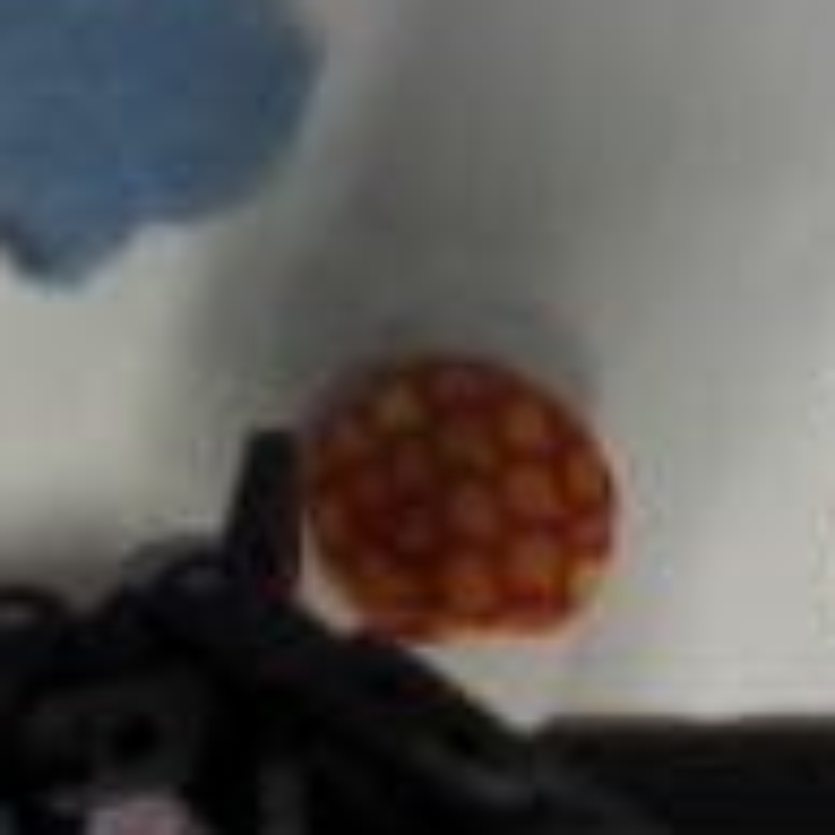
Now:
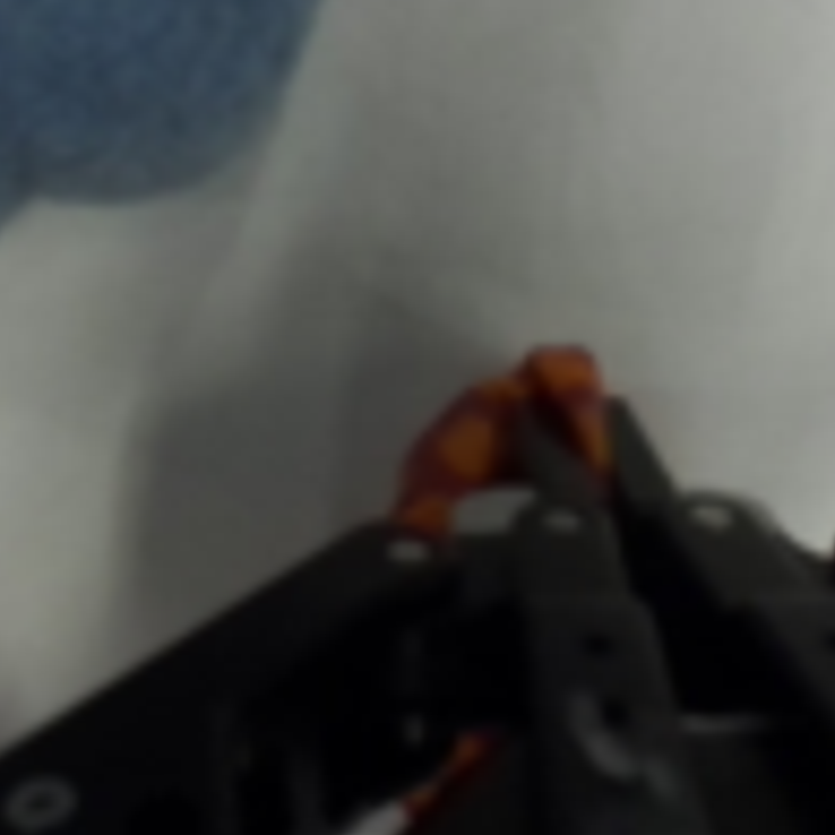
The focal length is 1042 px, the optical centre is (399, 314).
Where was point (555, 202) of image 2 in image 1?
[498, 176]
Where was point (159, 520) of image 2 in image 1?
[236, 408]
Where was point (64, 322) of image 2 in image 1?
[165, 283]
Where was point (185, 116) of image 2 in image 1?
[225, 181]
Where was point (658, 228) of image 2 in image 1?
[576, 189]
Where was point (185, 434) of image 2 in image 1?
[249, 352]
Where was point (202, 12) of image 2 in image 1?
[230, 121]
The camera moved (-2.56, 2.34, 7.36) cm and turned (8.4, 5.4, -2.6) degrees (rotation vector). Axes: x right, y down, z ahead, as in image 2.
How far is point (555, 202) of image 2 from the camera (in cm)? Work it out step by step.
Match in image 1: (498, 176)
Lens distortion: small
Without the rotation = (498, 176) rotated by (-8.4, -5.4, 2.6) degrees = (402, 332)
Parallax in x = 402 - 555 = -153 px
Pixels from centre = 402 - 399 = 3 px
Depth = (focal length · move right - pixels from centre · move ahead) / parallax = (1042 · (-2.56) - 3 · 7.36) / (-153) = (-2667.52 - 22.08) / (-153) = -2689.6 / (-153) = 17.6 cm
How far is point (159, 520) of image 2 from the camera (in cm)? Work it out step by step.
Match in image 1: (236, 408)
Lens distortion: small
Without the rotation = (236, 408) rotated by (-8.4, -5.4, 2.6) degrees = (120, 559)
Parallax in x = 120 - 159 = -39 px
Pixels from centre = 120 - 399 = -279 px
Depth = (focal length · move right - pixels from centre · move ahead) / parallax = (1042 · (-2.56) - (-279) · 7.36) / (-39) = (-2667.52 - (-2053.44)) / (-39) = -614.08 / (-39) = 15.7 cm
